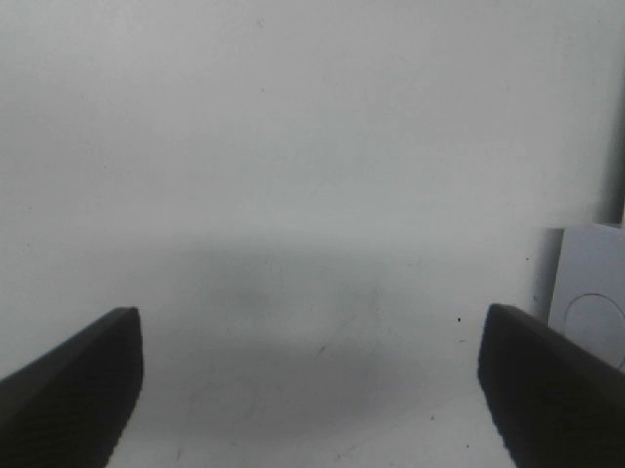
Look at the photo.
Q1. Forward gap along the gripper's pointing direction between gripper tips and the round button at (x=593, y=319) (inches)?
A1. 3.6 inches ahead.

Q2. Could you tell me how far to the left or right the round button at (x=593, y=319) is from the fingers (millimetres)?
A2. My estimate is 131 millimetres to the right.

